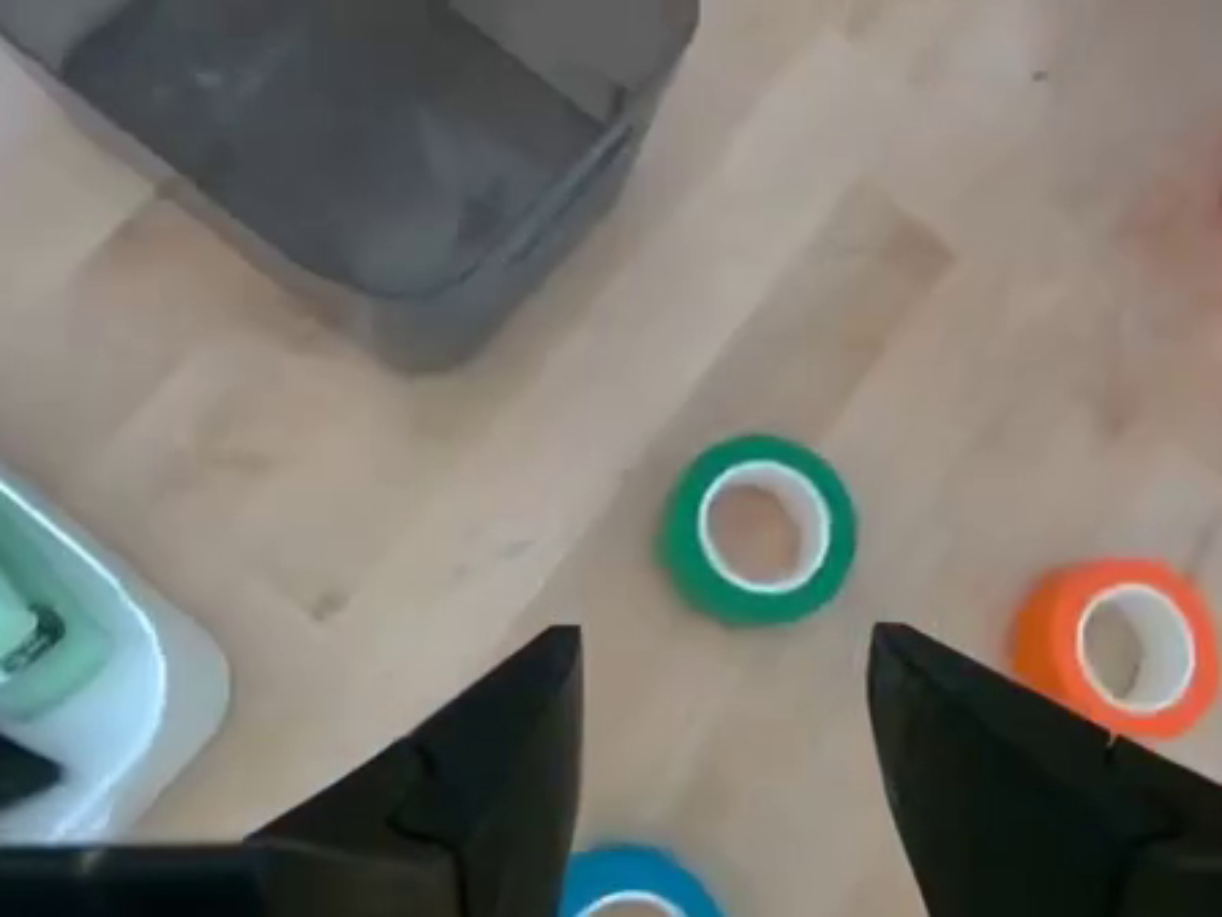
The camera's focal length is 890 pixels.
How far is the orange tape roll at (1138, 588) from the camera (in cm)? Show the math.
Physical span ≈ 6.6 cm
Edge pixels: (1035, 591), (1216, 691)
Span in the image = √((1216 − 1035)² + (691 − 591)²) = 207 px
Depth = focal length × physical span ÷ span in the image = 890 × 6.6 ÷ 207 = 28.4 cm
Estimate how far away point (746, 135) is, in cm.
33.9
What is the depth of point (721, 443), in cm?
28.6
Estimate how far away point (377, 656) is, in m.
0.277
